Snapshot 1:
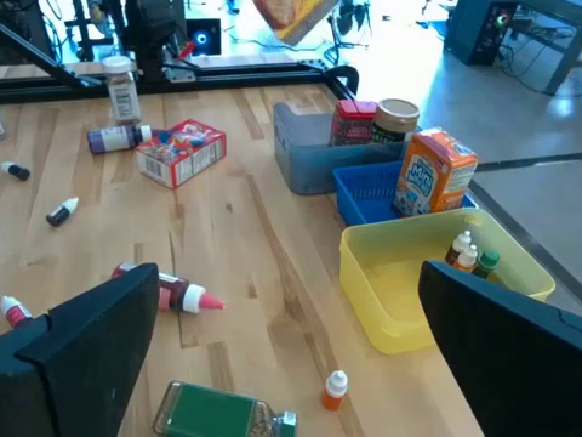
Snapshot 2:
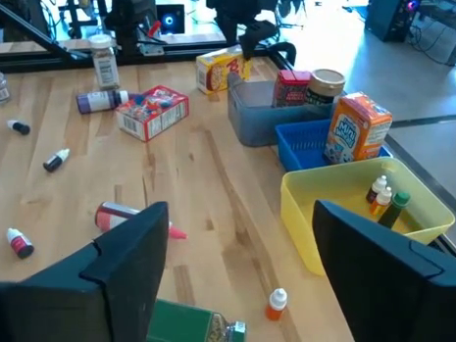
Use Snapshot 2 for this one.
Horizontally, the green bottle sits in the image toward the right.
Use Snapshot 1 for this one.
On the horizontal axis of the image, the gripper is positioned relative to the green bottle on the left.
